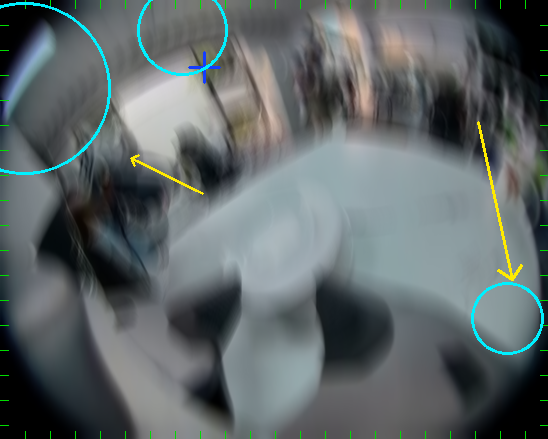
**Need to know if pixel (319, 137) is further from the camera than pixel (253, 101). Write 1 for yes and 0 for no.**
0

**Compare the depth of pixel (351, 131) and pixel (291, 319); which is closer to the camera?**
Pixel (291, 319)

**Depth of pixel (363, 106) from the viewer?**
2.93m

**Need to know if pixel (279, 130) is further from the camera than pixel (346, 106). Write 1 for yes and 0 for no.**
0

